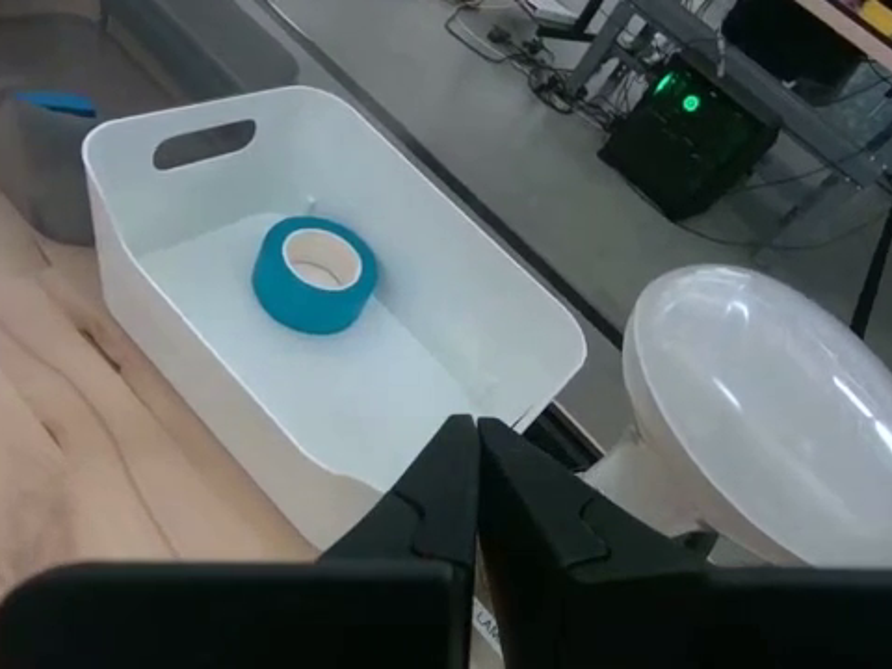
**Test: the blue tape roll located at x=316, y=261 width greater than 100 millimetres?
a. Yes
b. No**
b. No

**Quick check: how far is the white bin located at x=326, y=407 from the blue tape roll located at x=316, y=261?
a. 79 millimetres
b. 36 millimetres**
a. 79 millimetres

